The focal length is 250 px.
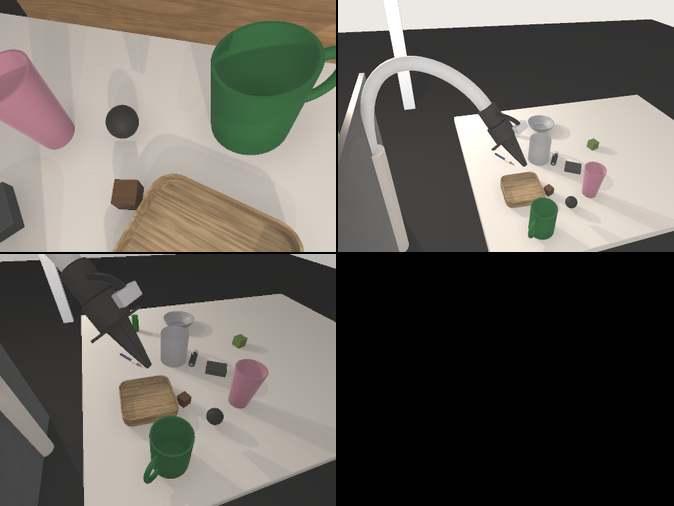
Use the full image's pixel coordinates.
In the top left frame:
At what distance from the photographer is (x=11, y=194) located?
0.279 metres

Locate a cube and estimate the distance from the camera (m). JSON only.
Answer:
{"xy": [127, 194], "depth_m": 0.243}

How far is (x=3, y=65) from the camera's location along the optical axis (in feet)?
0.856

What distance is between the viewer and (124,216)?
0.257 m

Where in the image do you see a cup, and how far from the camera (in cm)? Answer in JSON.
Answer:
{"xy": [24, 102], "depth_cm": 23.2}

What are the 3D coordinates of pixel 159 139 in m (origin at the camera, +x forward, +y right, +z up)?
(0.300, -0.012, -0.019)

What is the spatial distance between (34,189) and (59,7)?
0.743m

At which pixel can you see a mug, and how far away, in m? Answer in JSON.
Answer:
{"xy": [267, 73], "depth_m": 0.278}

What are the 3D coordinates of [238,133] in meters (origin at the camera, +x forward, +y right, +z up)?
(0.244, 0.062, -0.010)

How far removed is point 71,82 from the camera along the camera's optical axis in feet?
1.231

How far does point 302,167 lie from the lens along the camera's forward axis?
26.1cm

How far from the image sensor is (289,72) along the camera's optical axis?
0.258m

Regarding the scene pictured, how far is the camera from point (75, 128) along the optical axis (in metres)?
0.329

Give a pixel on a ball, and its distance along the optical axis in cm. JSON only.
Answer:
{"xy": [121, 122], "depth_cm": 27.8}

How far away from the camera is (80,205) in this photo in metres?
0.270
